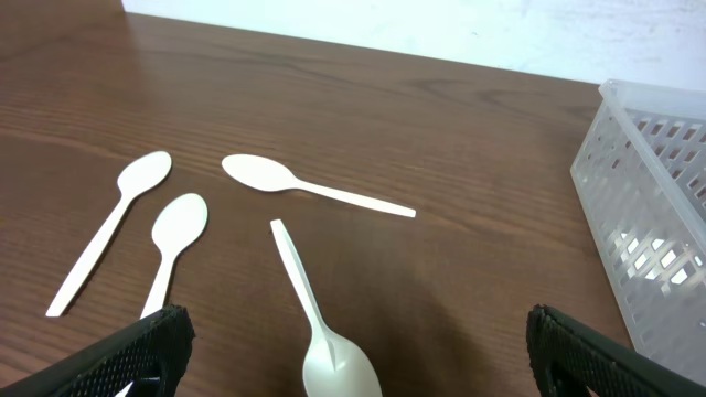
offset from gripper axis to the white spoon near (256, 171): Left by 8.6cm / down by 4.4cm
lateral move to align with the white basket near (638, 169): Right by 19.2cm
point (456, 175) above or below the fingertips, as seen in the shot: Above
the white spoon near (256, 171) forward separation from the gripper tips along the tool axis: 22.3cm
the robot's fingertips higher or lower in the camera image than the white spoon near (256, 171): Lower
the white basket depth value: 23.9cm
